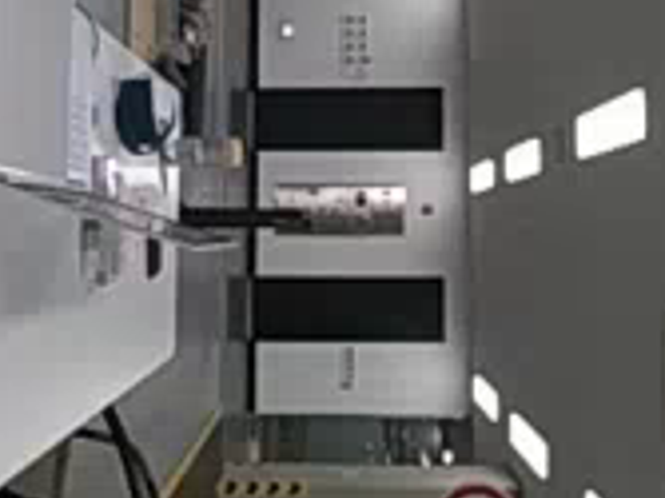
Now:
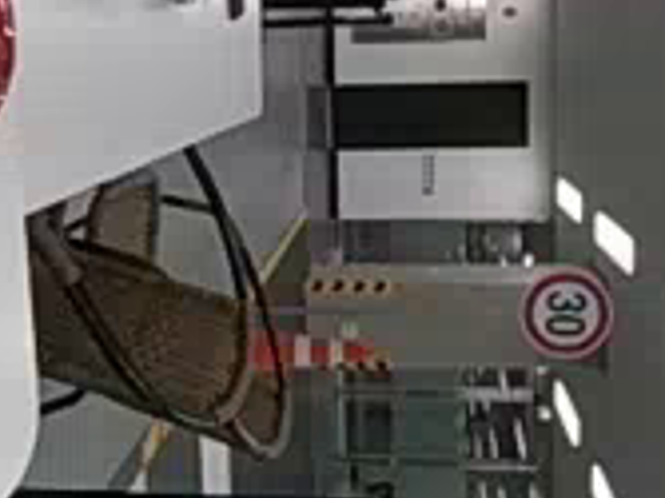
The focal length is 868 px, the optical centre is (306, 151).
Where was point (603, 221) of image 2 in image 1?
[517, 422]
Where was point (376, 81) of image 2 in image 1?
[296, 273]
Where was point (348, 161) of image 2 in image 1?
[267, 352]
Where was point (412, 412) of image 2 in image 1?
out of view
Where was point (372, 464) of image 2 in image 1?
out of view
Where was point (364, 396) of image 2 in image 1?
out of view
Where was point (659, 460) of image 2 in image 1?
out of view
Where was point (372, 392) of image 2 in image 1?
out of view
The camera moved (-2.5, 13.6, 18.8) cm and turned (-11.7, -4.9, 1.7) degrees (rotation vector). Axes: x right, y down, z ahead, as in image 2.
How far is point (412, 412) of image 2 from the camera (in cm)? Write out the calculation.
Match in image 1: out of view, so can't triangulate
Depth by eye ≈ 977.1 cm
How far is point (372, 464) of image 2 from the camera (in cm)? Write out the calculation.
Match in image 1: out of view, so can't triangulate
Depth by eye ≈ 953.5 cm
